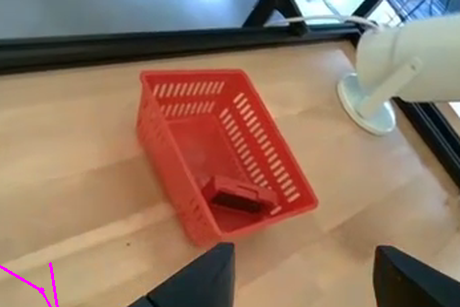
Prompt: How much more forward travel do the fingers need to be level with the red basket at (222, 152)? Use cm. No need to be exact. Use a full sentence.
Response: In the pointing direction, the distance still to close between the jaws and the red basket at (222, 152) is 31 cm.

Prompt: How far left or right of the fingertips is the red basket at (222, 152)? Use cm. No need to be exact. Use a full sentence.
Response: Relative to the jaws, the side-to-side position of the red basket at (222, 152) is 5 cm left.

